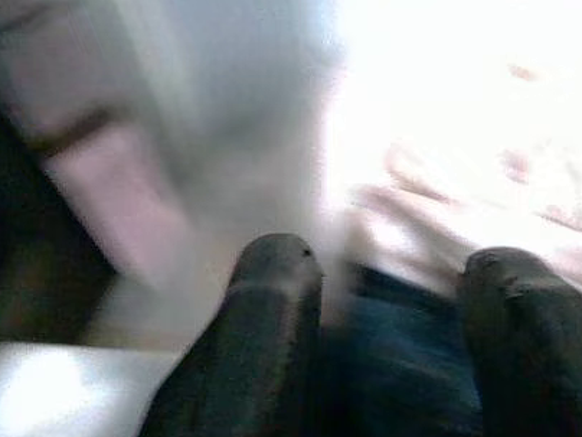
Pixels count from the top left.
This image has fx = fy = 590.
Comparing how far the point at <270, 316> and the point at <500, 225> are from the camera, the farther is the point at <500, 225>.
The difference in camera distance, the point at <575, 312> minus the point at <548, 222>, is -2.9 inches.
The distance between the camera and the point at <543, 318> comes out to 2.7 inches.
